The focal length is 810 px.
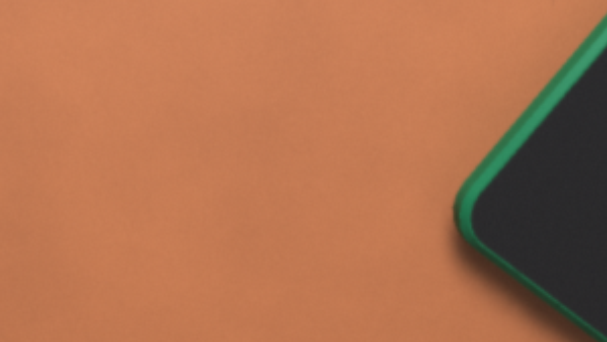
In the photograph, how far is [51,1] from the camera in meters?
0.174

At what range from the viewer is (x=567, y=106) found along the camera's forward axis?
186mm

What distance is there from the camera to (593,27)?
0.630 ft

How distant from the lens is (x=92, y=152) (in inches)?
7.17

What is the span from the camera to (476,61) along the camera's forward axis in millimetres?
190
